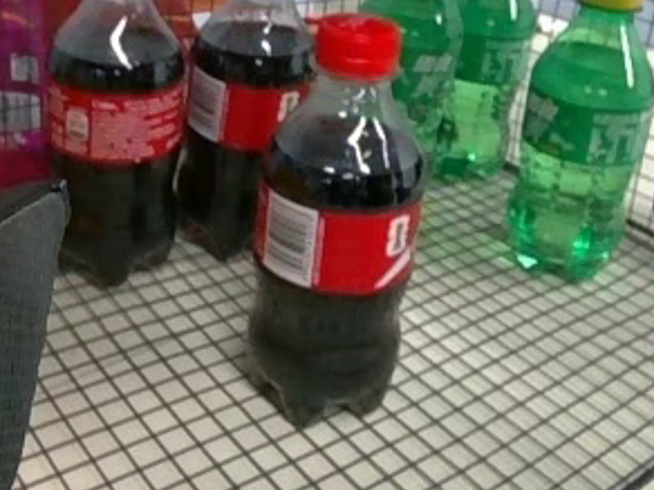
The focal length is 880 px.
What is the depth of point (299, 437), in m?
0.330
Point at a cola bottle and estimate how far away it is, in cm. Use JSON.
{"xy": [341, 182], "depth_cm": 31.3}
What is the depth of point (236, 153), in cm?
41.7
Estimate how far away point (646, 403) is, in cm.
36.6
